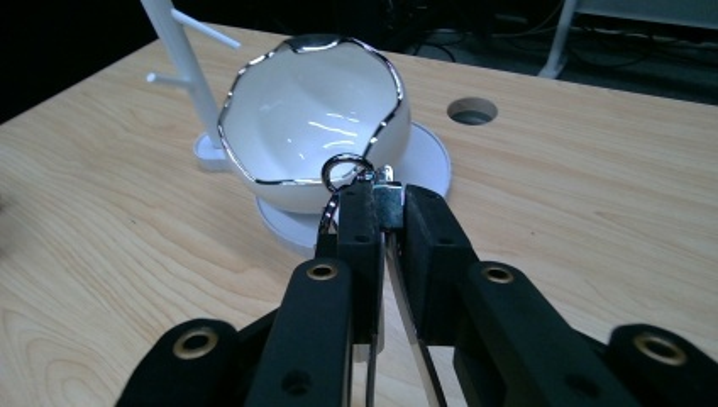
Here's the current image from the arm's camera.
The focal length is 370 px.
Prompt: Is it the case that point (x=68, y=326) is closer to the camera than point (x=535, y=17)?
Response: Yes

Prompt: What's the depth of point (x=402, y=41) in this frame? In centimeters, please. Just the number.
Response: 168.7

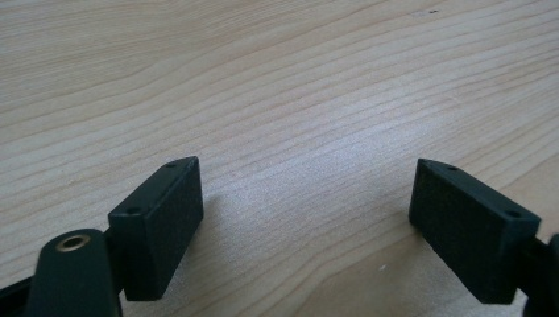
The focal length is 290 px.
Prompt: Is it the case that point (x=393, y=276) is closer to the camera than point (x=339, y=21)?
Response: Yes

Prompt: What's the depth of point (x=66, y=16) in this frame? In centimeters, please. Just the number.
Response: 15.7

